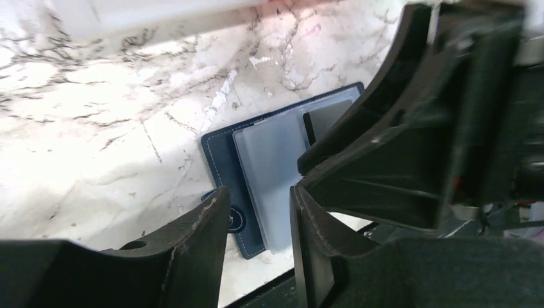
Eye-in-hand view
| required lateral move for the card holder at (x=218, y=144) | Left |
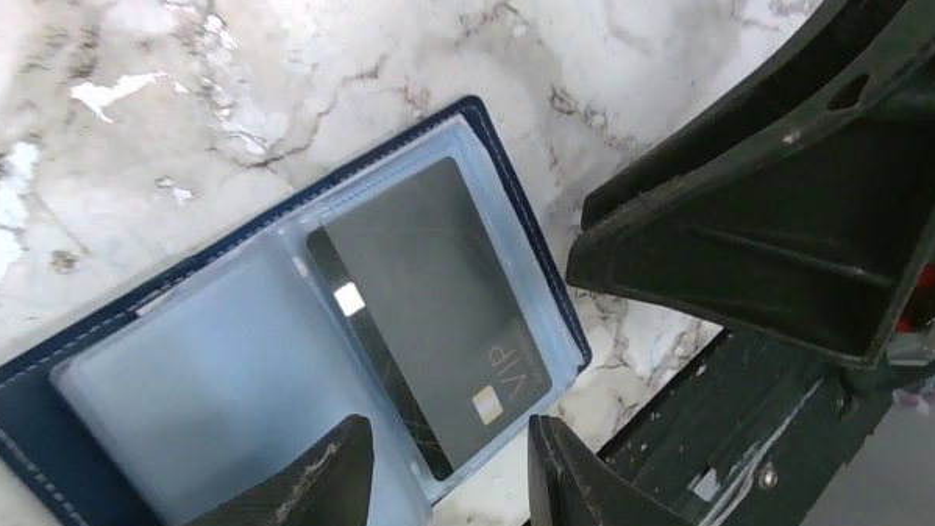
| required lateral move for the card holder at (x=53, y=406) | Left |
